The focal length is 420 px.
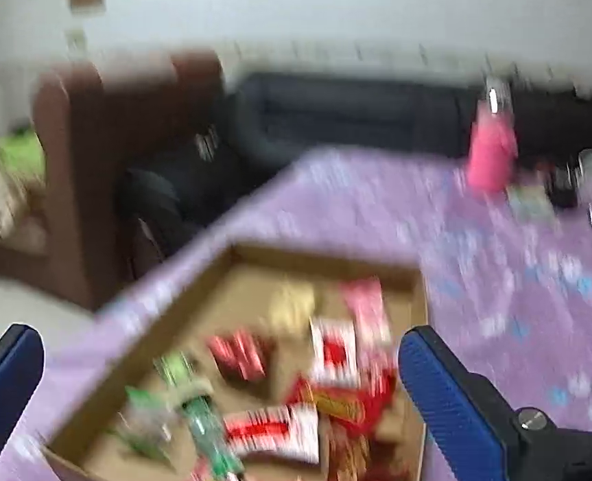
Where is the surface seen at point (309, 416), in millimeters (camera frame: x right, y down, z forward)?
(12, 114, 258)

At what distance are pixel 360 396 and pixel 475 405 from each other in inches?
8.73

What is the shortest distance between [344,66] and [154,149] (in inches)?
36.13

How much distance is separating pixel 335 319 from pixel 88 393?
22.5cm

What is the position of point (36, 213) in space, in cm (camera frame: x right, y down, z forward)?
(-97.4, -9.1, 137.8)

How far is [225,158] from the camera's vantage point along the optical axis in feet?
5.449

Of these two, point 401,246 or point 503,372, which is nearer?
point 503,372

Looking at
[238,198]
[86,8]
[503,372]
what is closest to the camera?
[503,372]

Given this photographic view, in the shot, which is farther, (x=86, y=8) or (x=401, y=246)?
(x=86, y=8)

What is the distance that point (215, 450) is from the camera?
228 millimetres

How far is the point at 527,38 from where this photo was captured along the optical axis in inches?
57.88

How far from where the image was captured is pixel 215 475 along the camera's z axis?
215mm

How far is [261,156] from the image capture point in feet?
5.503

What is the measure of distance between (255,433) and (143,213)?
1.287 metres

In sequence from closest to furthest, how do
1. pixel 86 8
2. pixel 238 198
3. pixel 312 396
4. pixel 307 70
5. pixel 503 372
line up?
pixel 312 396 → pixel 503 372 → pixel 238 198 → pixel 307 70 → pixel 86 8

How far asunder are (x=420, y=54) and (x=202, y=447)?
179.9cm

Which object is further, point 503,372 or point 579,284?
point 579,284

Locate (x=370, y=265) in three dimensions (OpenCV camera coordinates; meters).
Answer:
(0.075, 0.026, 0.420)

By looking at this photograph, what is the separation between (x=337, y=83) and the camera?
164.5cm

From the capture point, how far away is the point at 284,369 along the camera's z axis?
0.322 m

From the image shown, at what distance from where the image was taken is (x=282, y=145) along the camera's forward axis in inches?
65.78

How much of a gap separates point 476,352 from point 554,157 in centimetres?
144.0

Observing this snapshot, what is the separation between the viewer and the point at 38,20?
213.1 centimetres
